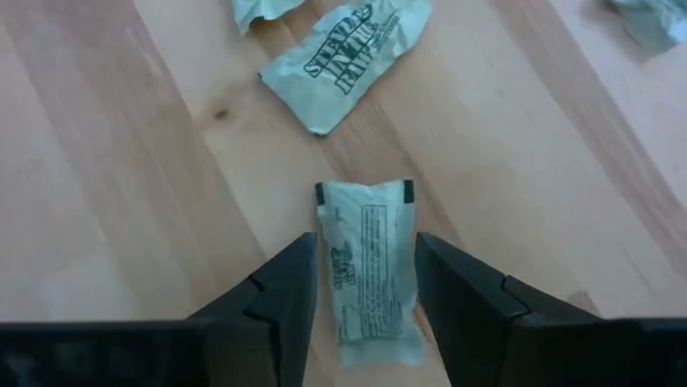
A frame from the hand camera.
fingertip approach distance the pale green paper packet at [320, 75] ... 1 inch
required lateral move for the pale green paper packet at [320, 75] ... left
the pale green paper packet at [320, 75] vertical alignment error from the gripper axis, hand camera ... 2 inches up
